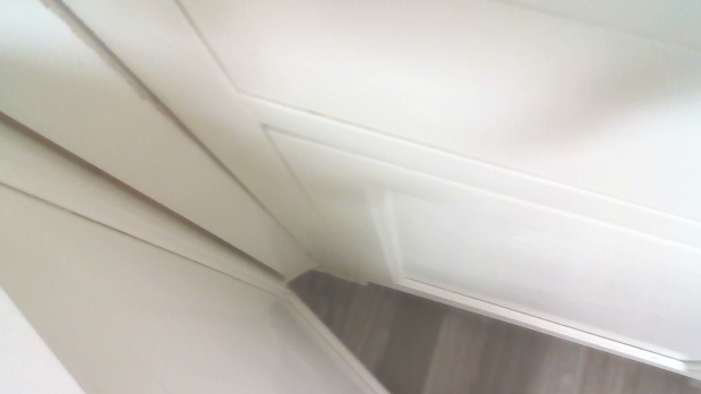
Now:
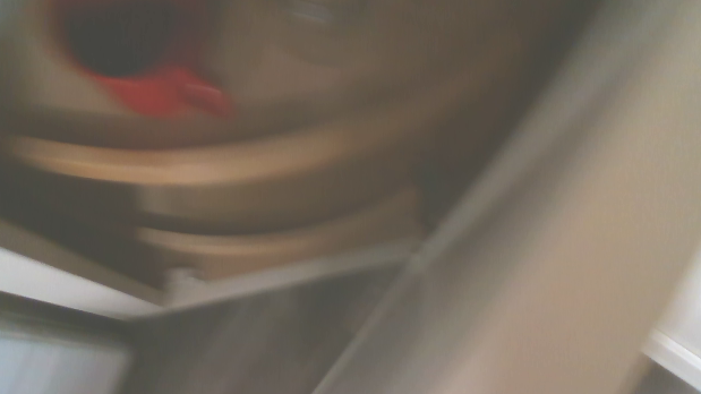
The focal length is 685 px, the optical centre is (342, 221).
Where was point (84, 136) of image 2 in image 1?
out of view
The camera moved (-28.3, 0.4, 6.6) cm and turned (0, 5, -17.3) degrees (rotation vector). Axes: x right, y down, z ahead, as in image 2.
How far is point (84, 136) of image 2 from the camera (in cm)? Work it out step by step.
Match in image 1: out of view, so can't triangulate
Depth by eye ~ 54.7 cm
